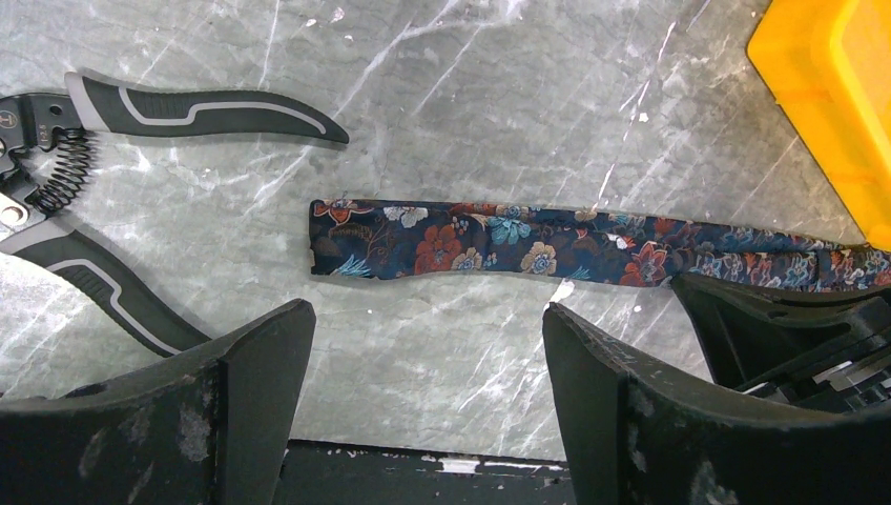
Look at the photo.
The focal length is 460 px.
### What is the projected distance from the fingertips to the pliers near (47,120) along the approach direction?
5.9 cm ahead.

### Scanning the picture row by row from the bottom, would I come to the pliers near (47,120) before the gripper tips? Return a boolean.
False.

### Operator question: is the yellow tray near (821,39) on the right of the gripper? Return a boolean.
True

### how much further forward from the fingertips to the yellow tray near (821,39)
It's 19.1 cm.

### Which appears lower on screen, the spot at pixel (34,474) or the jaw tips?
The spot at pixel (34,474) is lower in the picture.

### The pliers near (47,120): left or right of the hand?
left

